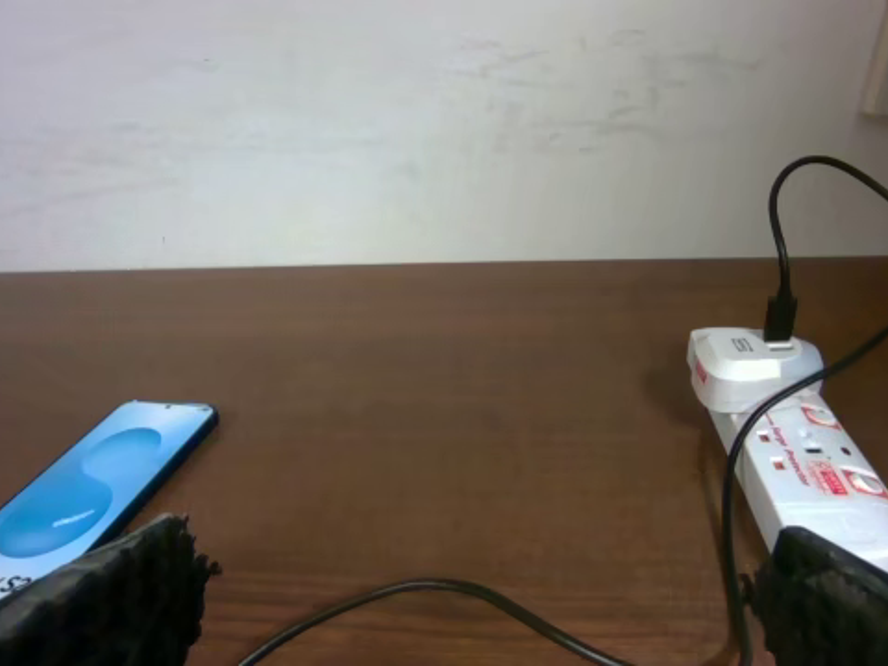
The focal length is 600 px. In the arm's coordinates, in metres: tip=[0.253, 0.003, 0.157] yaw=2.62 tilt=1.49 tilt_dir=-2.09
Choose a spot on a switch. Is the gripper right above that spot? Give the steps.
Switch: pixel (818, 444)
Spot straight below the gripper: below the picture
Error right in the picture ≈ 0.174 m
Error up in the picture ≈ 0.189 m
Picture right, in the arm's axes = (cos(yaw), sin(yaw)) = (cos(2.62), sin(2.62)) = (-0.867, 0.498)
Picture up, in the arm's axes = (-sin(yaw), cos(yaw)) = (-0.498, -0.867)
Move = error right × picture right + error up × picture up = 0.174 × (-0.867, 0.498) + 0.189 × (-0.498, -0.867) = (-0.245, -0.077) m
New position = tip + move = (0.253, 0.003) + (-0.245, -0.077) = (0.008, -0.074) m
Length of the move = √((-0.245)² + (-0.077)²) = 0.257 m
Lined up (within 0.02 m)? 0.257 ≥ 0.02, so no
